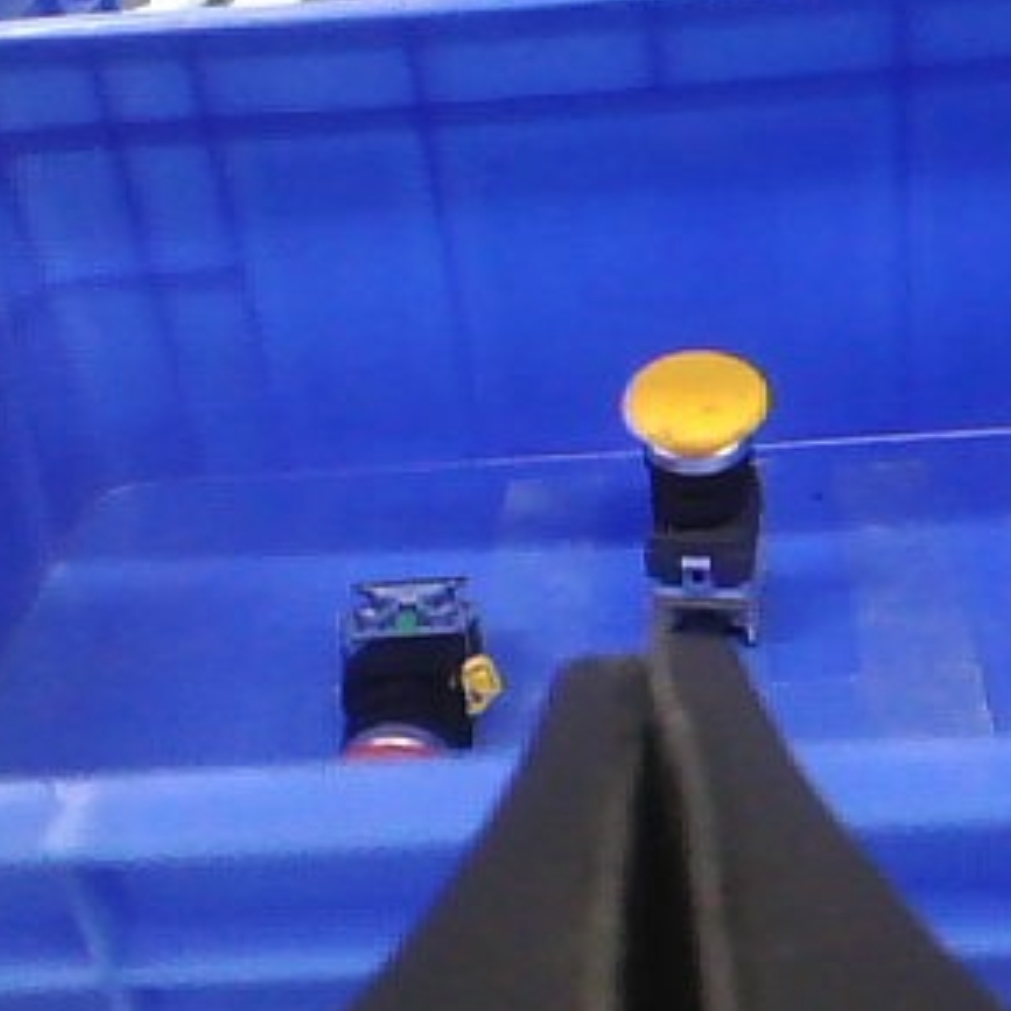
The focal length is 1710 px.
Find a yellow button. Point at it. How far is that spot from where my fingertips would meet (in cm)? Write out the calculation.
Where the fingertips would meet: pixel (649, 774), depth ≈ 11.7 cm
Yellow button: pixel (690, 400), depth ≈ 44.4 cm
Forward = object depth - fingertip depth = 44.4 - 11.7 = 32.7 cm
Right of the fingertips ≈ 1.3 cm
Down from the fingertips ≈ -0.8 cm
Total distance = √(forward² + right² + down²) = √(32.7² + 1.3² + (-0.8)²) = 32.7 cm
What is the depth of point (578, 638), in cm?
47.7
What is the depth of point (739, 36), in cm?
47.8
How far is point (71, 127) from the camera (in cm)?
50.1
